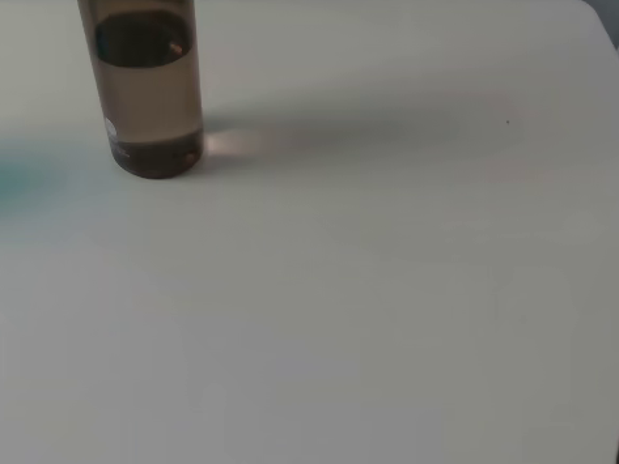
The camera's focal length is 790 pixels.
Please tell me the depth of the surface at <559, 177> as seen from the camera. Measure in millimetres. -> 479 millimetres, roughly.
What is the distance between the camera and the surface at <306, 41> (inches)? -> I'd estimate 21.7 inches.
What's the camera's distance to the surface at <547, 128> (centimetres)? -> Around 50.8 centimetres.
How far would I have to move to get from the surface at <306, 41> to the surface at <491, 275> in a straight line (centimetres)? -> They're about 22.3 centimetres apart.
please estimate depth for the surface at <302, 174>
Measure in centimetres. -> Its depth is about 46.8 centimetres.
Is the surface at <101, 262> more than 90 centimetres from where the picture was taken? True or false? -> False.
